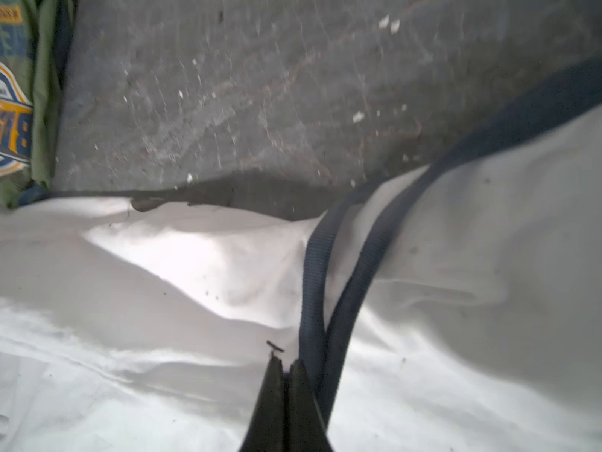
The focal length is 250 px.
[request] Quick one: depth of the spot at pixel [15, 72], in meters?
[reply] Depth: 0.237 m.
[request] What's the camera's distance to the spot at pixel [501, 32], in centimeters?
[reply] Estimated at 13.3 cm.
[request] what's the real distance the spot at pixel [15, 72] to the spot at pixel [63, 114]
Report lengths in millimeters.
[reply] Approximately 45 mm.
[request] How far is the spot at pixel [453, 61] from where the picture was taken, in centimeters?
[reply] Its depth is about 14.0 cm.
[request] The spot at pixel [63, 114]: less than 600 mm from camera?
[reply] Yes.
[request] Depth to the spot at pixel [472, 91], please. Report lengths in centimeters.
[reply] Roughly 13.6 cm.
